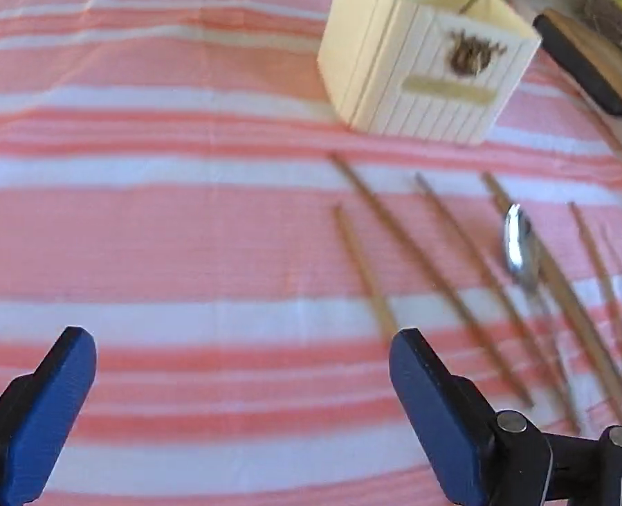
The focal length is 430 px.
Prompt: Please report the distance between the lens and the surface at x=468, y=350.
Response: I'd estimate 10.2 inches.

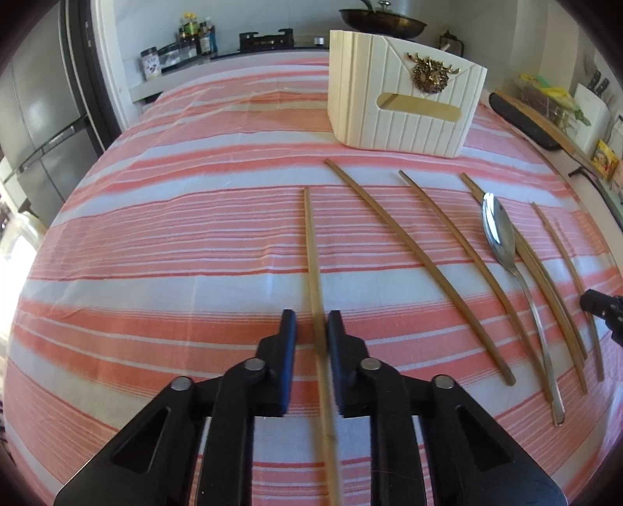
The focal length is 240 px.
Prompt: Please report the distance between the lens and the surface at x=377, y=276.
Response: I'd estimate 5.6 inches.

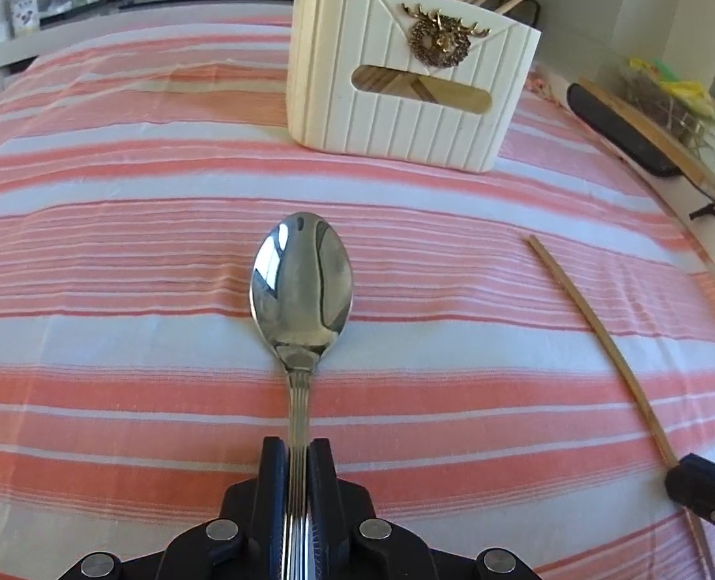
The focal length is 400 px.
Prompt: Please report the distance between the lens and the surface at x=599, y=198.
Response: I'd estimate 13.1 inches.

